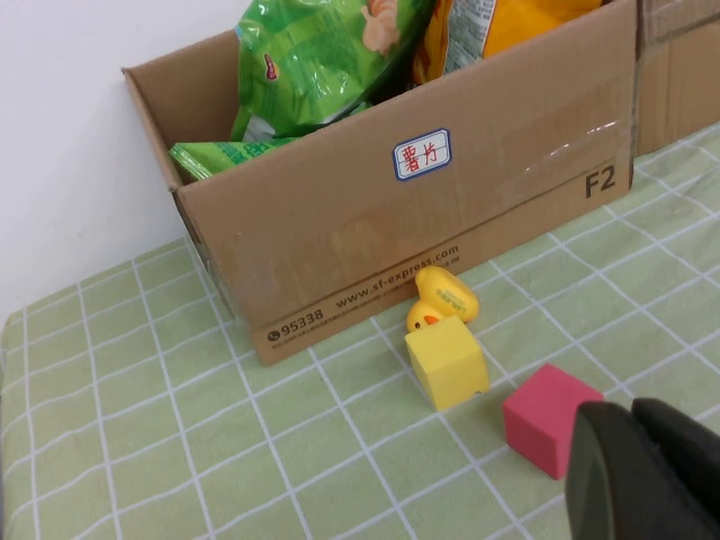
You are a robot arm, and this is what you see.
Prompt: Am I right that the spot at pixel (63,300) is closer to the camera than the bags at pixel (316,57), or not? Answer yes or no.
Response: no

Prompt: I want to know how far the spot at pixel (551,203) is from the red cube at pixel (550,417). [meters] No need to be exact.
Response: 0.20 m

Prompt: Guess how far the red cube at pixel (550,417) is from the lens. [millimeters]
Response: 357 mm

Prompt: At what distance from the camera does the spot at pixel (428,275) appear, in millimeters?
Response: 451 mm

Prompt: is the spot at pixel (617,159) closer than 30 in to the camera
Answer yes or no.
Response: yes

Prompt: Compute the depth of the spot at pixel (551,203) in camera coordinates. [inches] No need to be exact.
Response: 20 in

